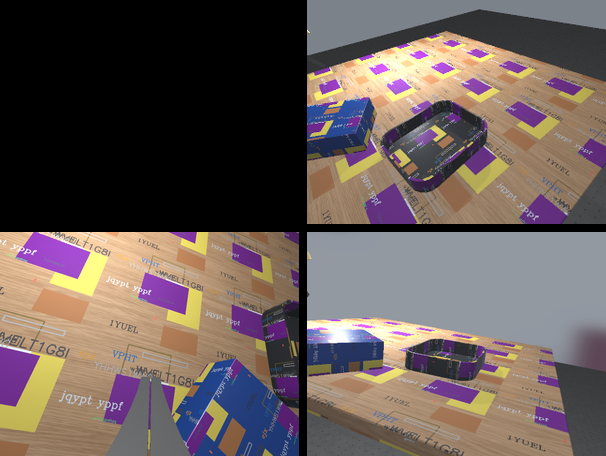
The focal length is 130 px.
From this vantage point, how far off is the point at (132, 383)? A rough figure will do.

It's about 234 millimetres away.

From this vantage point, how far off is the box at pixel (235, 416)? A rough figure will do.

It's about 185 millimetres away.

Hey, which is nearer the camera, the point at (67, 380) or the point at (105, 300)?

The point at (67, 380) sits closer.

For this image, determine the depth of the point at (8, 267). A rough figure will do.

238 millimetres or so.

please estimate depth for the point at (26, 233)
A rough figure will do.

It's 263 millimetres away.

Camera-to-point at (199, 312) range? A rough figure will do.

312 millimetres, roughly.

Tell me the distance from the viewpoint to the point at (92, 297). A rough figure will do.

260 millimetres from the camera.

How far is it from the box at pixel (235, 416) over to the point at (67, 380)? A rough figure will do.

Best guess: 252 millimetres.

